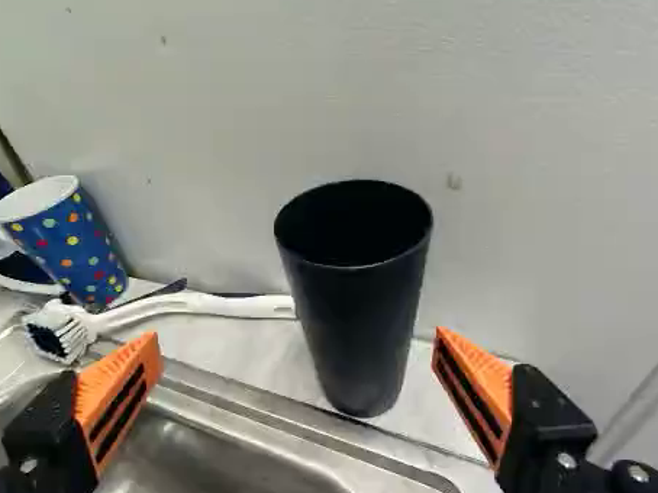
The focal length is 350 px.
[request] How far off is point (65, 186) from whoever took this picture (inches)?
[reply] That's 13.8 in.
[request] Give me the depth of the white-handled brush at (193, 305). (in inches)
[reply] That's 14.4 in.
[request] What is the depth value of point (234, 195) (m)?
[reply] About 0.303 m from the camera.
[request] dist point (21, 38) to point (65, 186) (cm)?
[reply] My estimate is 14.0 cm.
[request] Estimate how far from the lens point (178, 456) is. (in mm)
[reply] 347 mm from the camera.
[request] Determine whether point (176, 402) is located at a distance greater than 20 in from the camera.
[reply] No
